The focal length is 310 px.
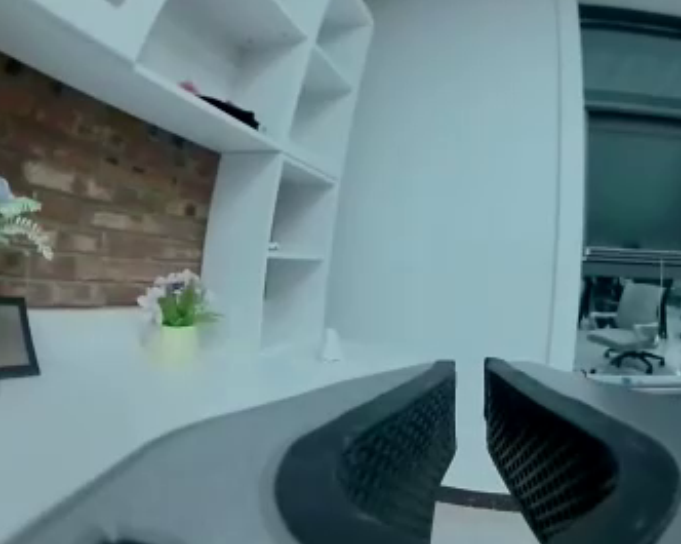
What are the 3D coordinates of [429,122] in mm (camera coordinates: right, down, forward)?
(343, -627, 1166)

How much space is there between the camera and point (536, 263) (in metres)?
0.983

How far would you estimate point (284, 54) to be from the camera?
2.511ft

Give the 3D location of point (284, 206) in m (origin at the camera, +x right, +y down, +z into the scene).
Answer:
(-0.198, -0.219, 1.099)

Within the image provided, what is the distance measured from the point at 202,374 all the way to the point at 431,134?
1.120m

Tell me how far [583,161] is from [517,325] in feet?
2.290

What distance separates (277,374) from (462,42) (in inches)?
57.16

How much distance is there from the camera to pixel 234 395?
59.9cm

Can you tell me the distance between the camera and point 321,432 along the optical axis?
0.261 feet

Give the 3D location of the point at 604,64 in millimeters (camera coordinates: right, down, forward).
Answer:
(1394, -1155, 1041)

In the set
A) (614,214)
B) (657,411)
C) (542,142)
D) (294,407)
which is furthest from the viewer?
(614,214)

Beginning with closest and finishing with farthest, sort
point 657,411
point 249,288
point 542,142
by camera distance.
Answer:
point 657,411
point 249,288
point 542,142

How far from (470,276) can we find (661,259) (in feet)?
3.069

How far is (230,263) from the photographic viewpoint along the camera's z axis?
0.849 m

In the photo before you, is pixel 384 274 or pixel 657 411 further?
pixel 384 274

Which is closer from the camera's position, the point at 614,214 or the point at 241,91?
the point at 241,91

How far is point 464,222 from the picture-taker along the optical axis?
3.632 ft

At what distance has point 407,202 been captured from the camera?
121.8 centimetres

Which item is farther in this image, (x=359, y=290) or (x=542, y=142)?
(x=359, y=290)

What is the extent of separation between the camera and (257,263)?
809 millimetres

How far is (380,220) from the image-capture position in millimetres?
1276

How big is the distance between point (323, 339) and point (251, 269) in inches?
12.97

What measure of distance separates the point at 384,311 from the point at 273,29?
3.402 feet
